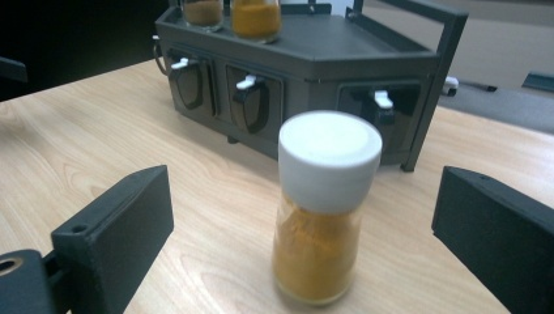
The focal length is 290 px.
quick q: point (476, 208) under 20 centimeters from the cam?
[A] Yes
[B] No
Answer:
A
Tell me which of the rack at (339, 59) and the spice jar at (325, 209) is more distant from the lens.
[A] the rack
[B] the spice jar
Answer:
A
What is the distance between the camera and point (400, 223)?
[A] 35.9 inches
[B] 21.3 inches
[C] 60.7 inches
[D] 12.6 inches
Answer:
D
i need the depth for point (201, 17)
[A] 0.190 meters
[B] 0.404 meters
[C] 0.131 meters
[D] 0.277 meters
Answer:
B
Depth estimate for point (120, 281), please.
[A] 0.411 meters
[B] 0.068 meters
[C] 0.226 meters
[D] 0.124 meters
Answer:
B
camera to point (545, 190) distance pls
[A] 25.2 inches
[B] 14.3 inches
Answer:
B
